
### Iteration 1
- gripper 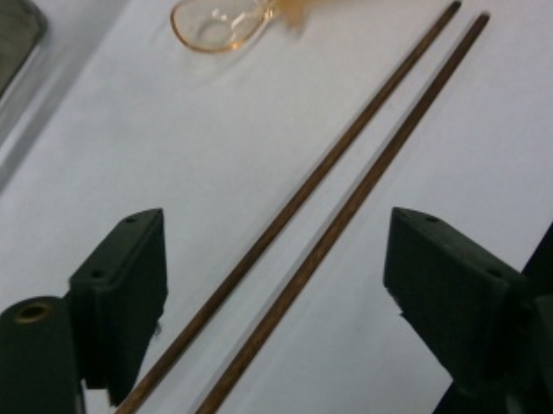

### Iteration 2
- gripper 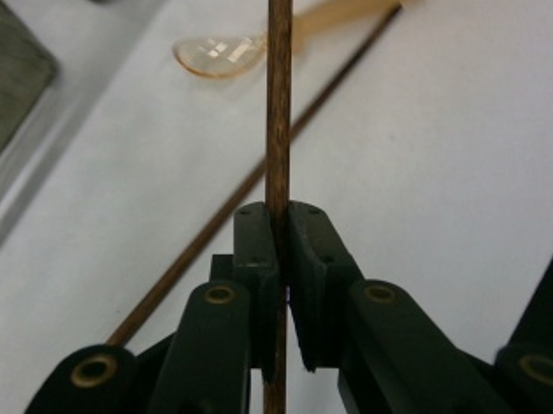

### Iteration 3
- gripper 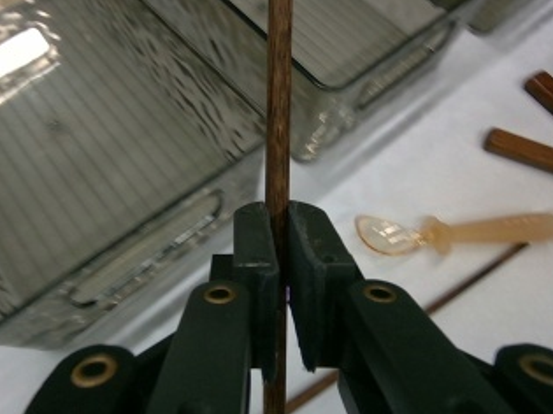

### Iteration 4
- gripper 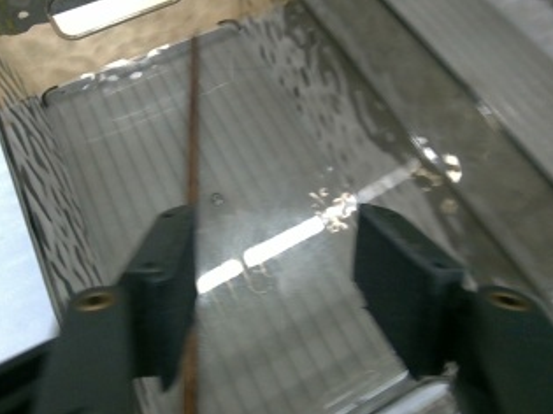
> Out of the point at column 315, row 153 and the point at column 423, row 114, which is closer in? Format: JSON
{"estimate": "point at column 423, row 114"}
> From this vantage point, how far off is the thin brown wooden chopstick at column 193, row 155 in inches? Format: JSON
{"estimate_in": 9.3}
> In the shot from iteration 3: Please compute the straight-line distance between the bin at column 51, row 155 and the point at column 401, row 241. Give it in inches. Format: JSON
{"estimate_in": 9.1}
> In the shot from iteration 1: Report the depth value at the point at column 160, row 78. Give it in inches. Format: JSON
{"estimate_in": 6.9}
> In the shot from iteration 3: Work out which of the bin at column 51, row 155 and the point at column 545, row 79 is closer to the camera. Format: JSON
{"estimate": "bin at column 51, row 155"}
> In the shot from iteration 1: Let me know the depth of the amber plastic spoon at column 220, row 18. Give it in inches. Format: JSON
{"estimate_in": 7.0}
